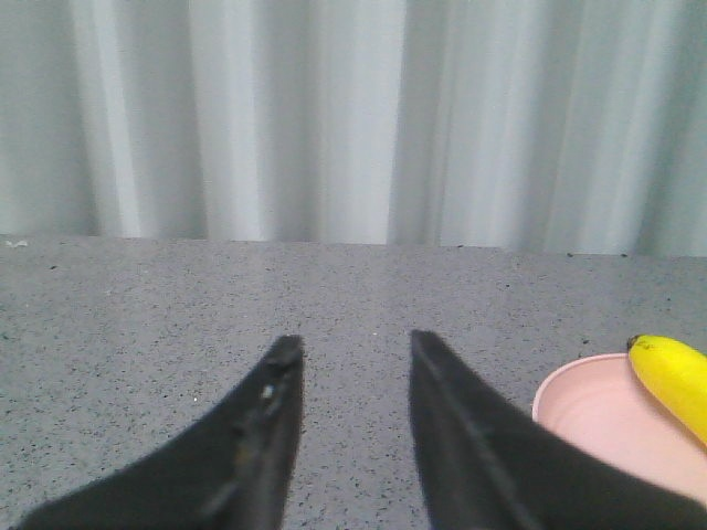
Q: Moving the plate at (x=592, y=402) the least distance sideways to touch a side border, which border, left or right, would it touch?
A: right
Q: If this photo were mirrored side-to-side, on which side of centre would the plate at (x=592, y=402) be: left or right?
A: left
